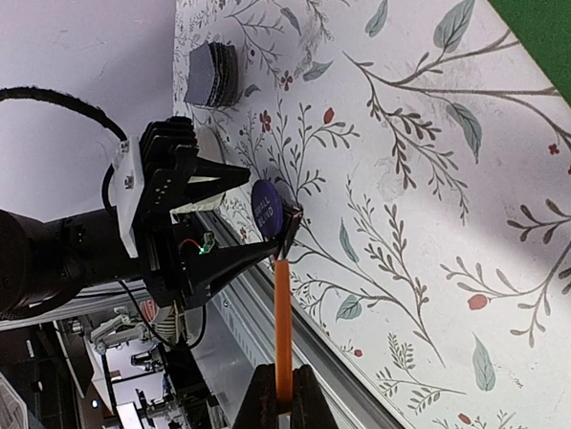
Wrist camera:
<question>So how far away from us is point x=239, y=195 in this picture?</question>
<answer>13.1 in</answer>
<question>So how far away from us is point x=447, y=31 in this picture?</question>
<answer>4.4 in</answer>
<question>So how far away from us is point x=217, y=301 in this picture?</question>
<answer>19.0 in</answer>
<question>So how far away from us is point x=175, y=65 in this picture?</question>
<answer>19.2 in</answer>
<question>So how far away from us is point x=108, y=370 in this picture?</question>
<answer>125.9 in</answer>
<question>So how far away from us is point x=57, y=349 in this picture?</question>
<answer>171.5 in</answer>
